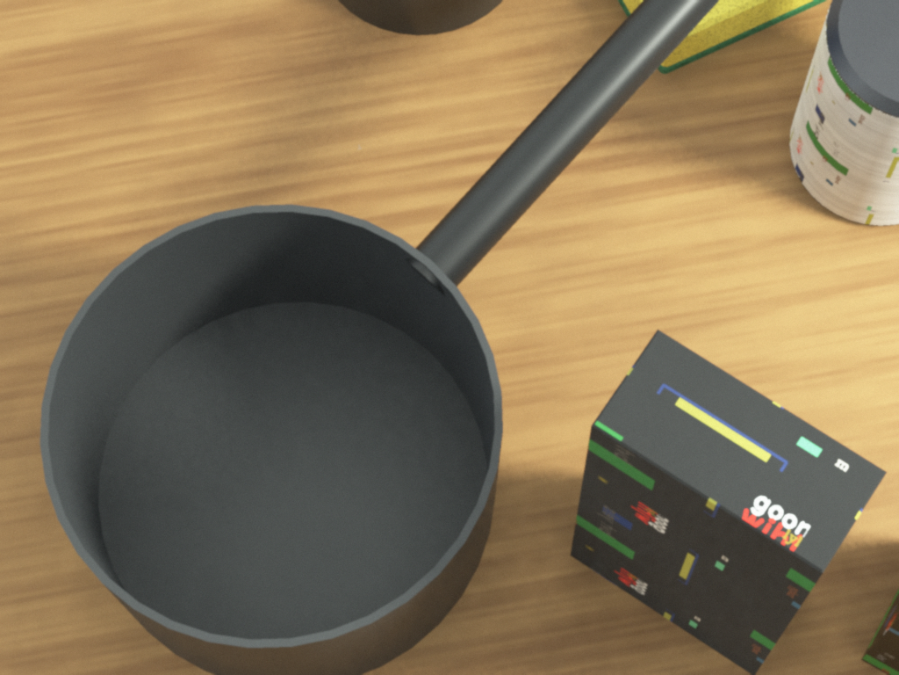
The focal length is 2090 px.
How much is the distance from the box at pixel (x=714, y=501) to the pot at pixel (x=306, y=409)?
Around 24.4 cm

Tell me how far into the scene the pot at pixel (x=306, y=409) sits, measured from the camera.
Around 86.1 cm

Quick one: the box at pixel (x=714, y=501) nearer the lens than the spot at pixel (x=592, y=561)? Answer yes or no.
Yes

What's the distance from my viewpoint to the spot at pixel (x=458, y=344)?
Around 81.8 cm

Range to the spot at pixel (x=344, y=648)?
Around 76.2 cm

